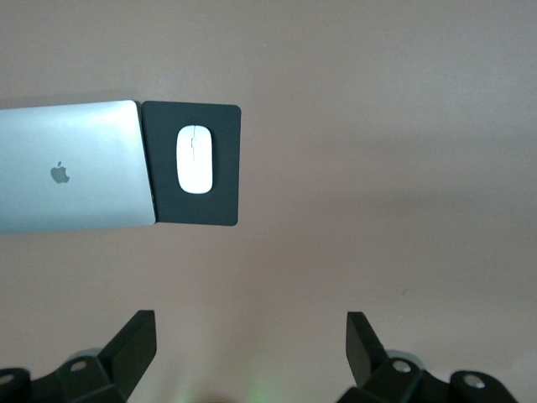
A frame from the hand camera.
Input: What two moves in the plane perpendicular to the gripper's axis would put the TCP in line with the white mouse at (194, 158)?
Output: left 11.8 centimetres, then up 10.7 centimetres
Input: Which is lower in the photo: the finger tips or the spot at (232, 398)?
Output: the spot at (232, 398)
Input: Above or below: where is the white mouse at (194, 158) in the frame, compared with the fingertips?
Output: above
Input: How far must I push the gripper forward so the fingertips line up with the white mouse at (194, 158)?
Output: 38.8 centimetres
